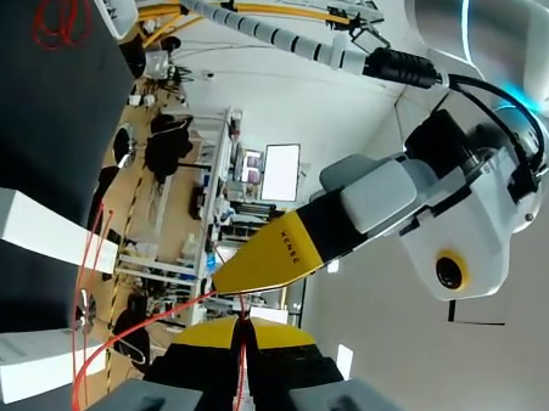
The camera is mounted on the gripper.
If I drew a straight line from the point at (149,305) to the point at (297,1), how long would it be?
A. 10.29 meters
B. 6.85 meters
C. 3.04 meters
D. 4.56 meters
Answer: C.
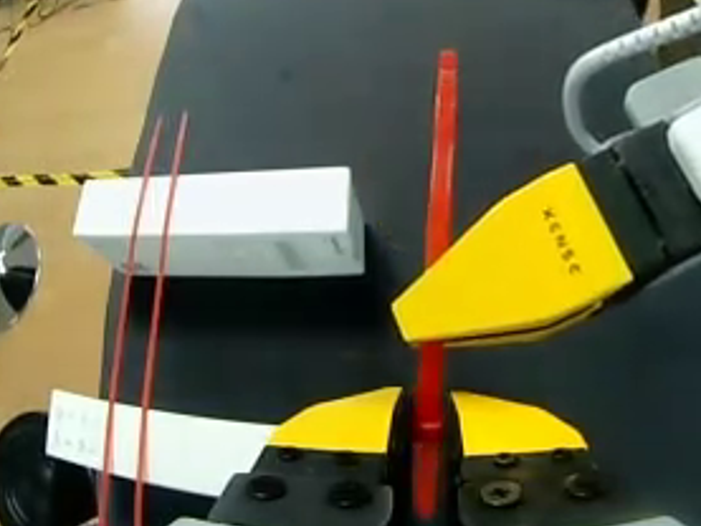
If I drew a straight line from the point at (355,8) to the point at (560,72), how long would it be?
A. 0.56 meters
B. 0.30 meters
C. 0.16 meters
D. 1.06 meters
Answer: B.
